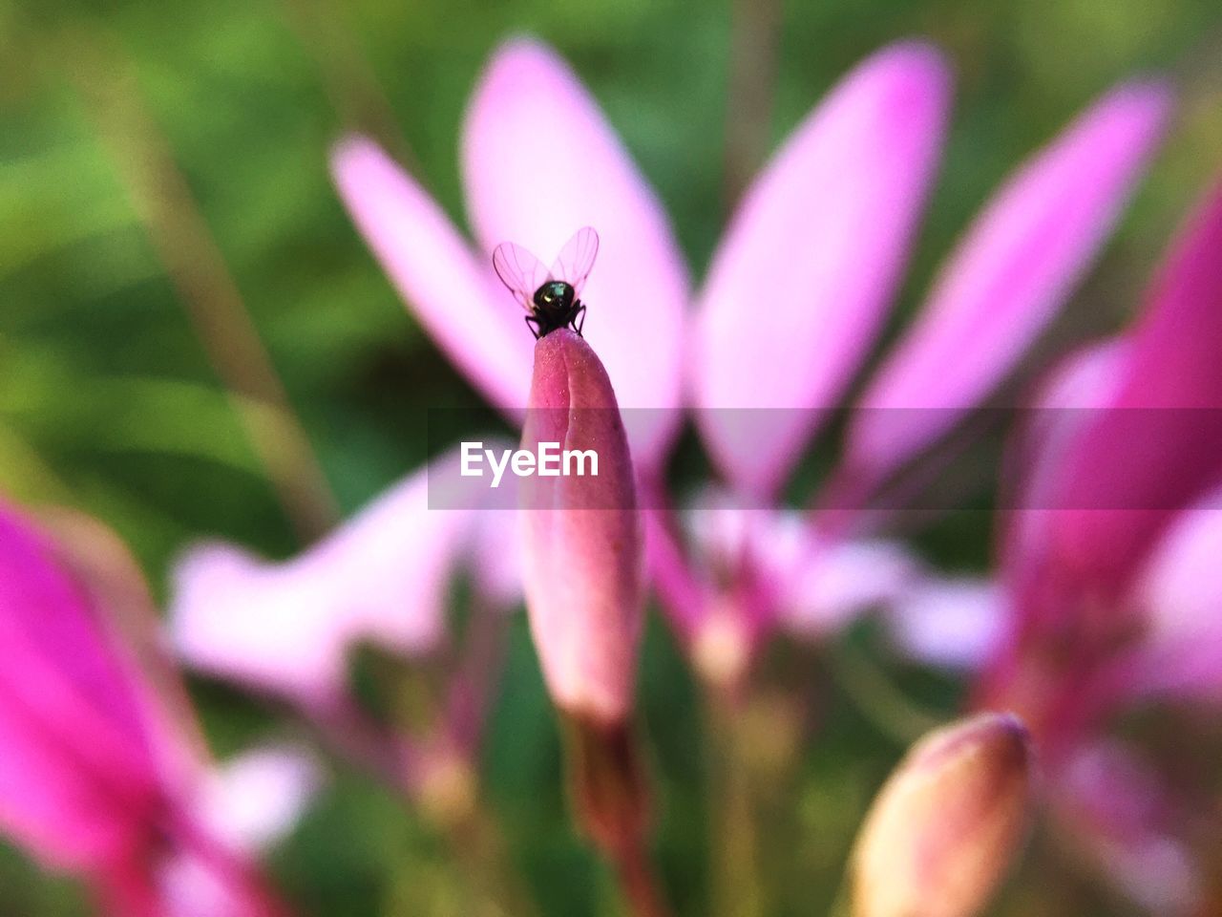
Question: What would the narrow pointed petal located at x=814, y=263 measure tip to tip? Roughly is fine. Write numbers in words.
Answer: Two centimetres.

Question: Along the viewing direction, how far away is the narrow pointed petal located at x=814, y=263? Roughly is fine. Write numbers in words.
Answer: Eight centimetres.

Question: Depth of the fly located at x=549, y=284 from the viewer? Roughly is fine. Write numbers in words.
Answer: Seven centimetres.

